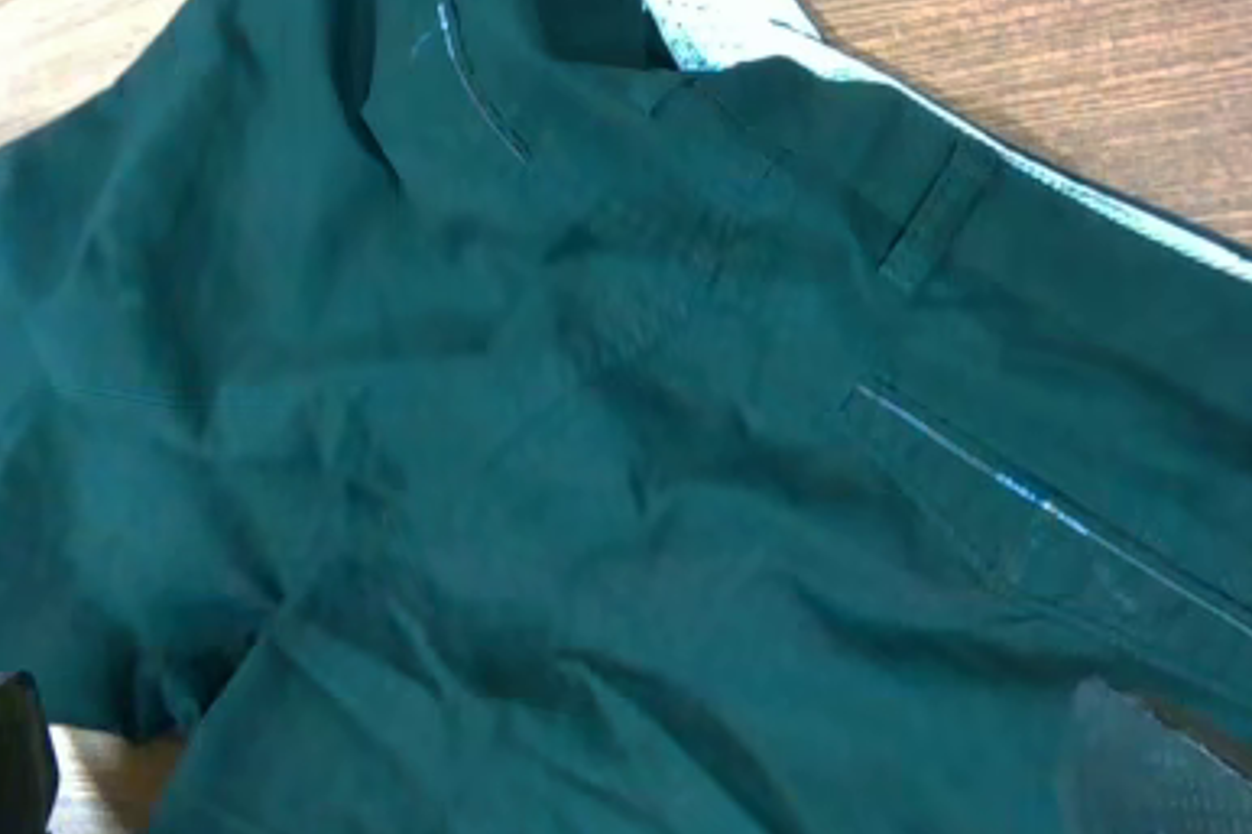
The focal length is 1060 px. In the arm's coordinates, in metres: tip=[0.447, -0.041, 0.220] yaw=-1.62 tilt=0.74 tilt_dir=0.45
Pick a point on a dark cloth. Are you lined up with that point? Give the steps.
Dark cloth: pixel (585, 442)
Where the gripper would land if lowered straight down: (900, 618)
Gap right in the picture ≈ -0.099 m
Gap up in the picture ≈ 0.054 m
Picture right, in the arm's axes = (cos(yaw), sin(yaw)) = (cos(-1.62), sin(-1.62)) = (-0.049, -0.999)
Picture up, in the arm's axes = (-sin(yaw), cos(yaw)) = (0.999, -0.049)
Move = gap right × picture right + gap up × picture up = -0.099 × (-0.049, -0.999) + 0.054 × (0.999, -0.049) = (0.059, 0.096) m
Target = tip + move = (0.447, -0.041) + (0.059, 0.096) = (0.506, 0.055) m
Distance to move = √(0.059² + 0.096²) = 0.113 m
Lined up (within 0.02 m)? 0.113 ≥ 0.02, so no
